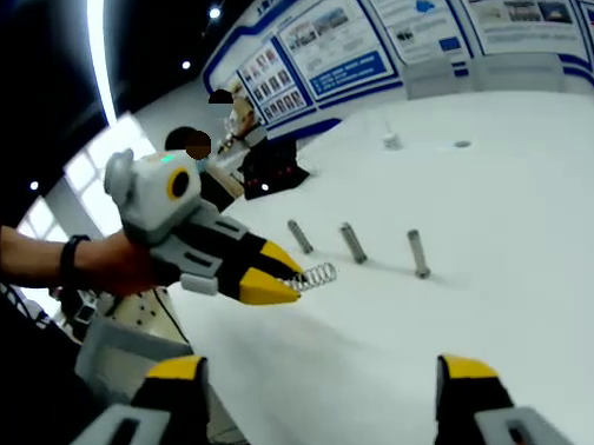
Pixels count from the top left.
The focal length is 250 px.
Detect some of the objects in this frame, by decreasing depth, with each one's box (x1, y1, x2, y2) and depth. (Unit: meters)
- metal bolt: [341, 222, 368, 264], 0.280 m
- metal bolt: [408, 230, 431, 279], 0.239 m

